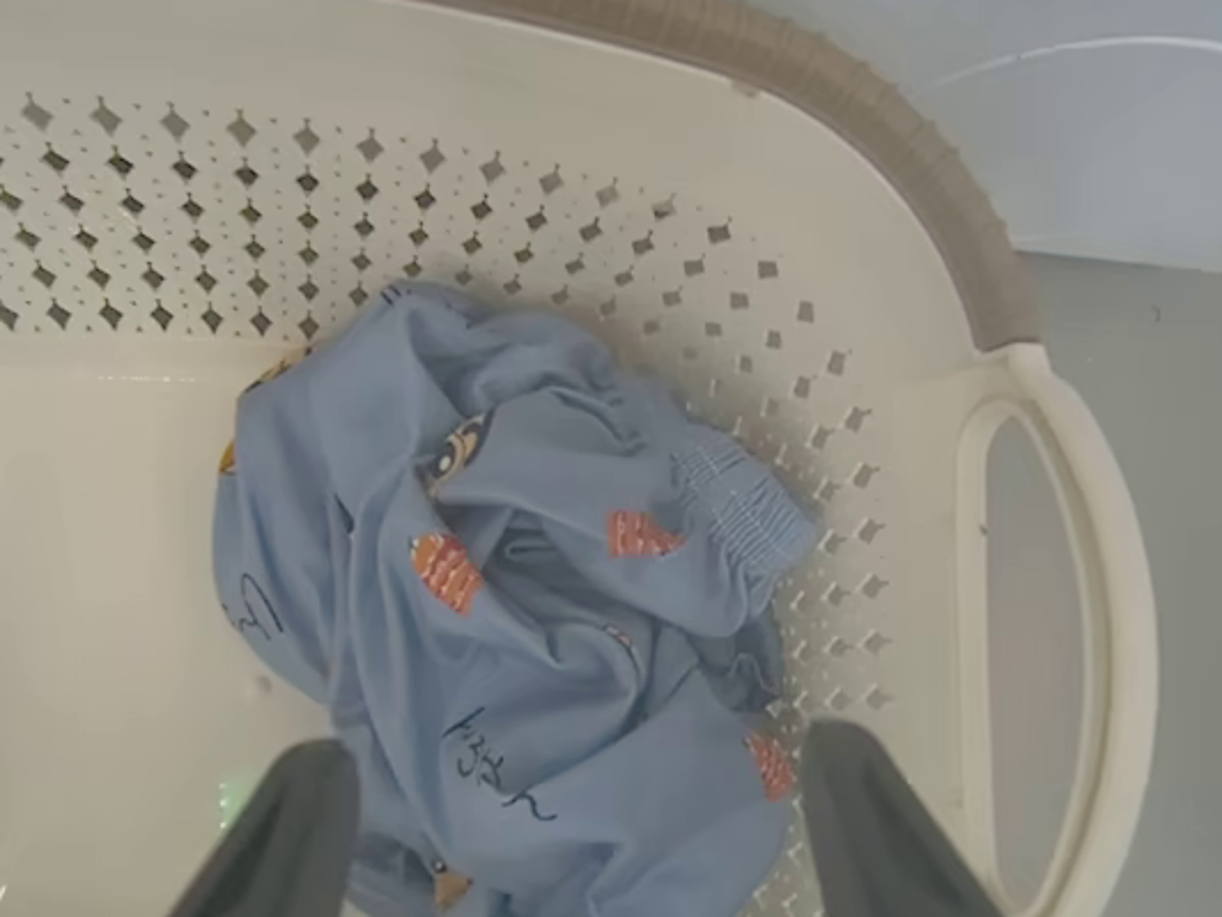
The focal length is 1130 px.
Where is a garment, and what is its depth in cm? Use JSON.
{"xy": [506, 543], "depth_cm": 24.6}
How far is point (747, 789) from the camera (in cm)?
24.5
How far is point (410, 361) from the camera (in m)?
0.254
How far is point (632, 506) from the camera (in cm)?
23.9
